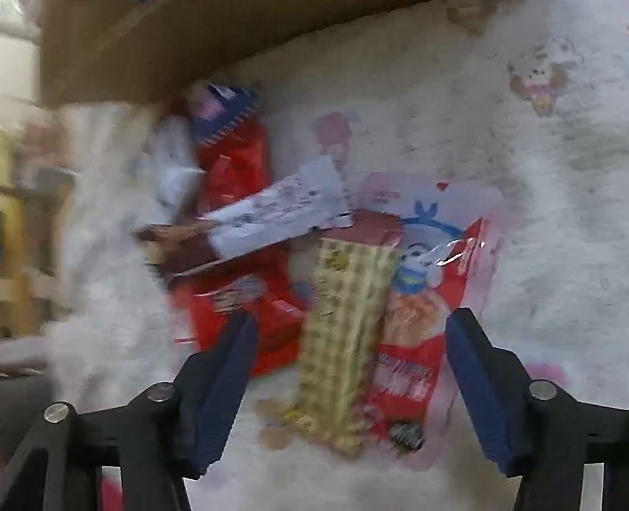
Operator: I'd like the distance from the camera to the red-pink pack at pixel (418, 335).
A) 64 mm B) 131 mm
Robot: B) 131 mm
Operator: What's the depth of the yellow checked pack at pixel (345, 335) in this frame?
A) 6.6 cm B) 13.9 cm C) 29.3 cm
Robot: B) 13.9 cm
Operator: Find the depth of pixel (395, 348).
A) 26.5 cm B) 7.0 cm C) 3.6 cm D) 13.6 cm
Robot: D) 13.6 cm
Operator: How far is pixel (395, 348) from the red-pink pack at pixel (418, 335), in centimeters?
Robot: 1.0 cm.
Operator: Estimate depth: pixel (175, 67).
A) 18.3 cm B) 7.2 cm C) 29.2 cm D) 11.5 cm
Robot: A) 18.3 cm
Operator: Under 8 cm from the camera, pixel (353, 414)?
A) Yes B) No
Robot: B) No
